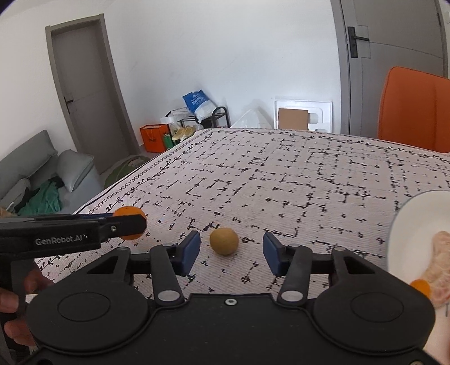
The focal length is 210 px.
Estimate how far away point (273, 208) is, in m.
0.226
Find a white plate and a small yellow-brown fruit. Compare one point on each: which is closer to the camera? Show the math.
White plate: at (405, 224), depth ≈ 13.3 cm
Small yellow-brown fruit: at (224, 240), depth ≈ 18.2 cm
Compare the depths: 13.3 < 18.2
Answer: white plate
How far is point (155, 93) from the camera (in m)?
2.142
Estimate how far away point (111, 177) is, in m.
2.100
